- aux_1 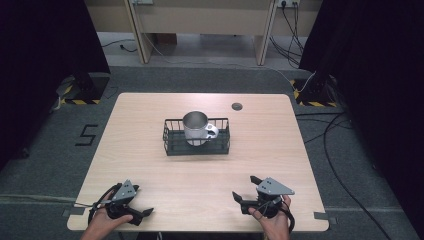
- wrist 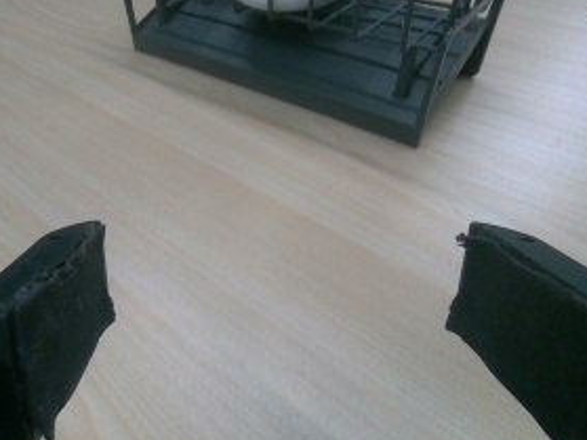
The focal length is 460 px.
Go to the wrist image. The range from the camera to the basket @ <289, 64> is 28.4 cm.
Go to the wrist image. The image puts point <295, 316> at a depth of 17.9 cm.
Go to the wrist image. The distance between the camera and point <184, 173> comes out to 23.6 cm.
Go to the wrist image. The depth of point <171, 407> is 15.2 cm.
